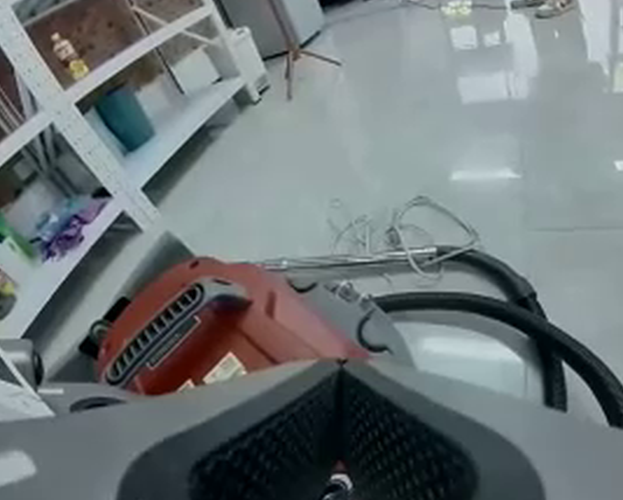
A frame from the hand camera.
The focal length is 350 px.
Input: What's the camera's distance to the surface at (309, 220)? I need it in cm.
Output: I'd say 101.5 cm.
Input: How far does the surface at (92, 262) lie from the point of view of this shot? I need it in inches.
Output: 55.0 in or so.
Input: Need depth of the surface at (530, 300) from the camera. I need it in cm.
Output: Estimated at 56.1 cm.
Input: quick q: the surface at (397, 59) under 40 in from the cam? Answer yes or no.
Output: no
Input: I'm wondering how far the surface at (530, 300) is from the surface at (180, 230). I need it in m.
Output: Close to 1.141 m.
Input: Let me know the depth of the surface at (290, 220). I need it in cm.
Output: About 105.1 cm from the camera.
